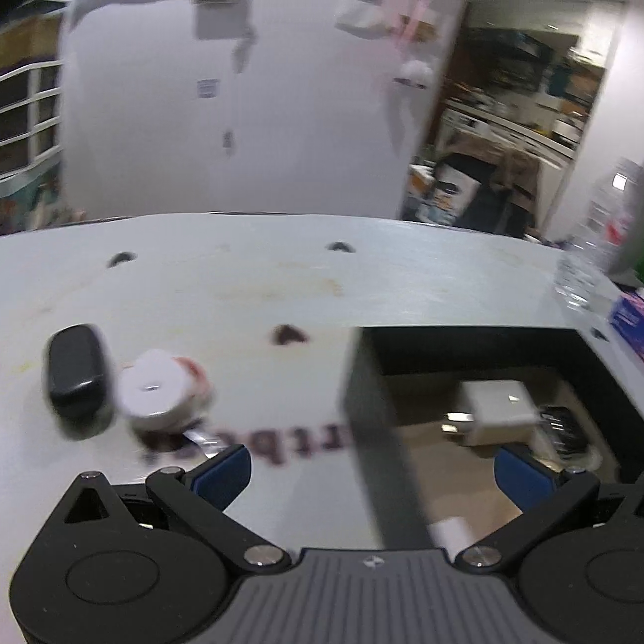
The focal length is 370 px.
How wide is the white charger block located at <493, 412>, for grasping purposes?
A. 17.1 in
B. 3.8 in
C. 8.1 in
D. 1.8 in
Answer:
D.
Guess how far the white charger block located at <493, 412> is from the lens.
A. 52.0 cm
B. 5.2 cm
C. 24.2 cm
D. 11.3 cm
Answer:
C.
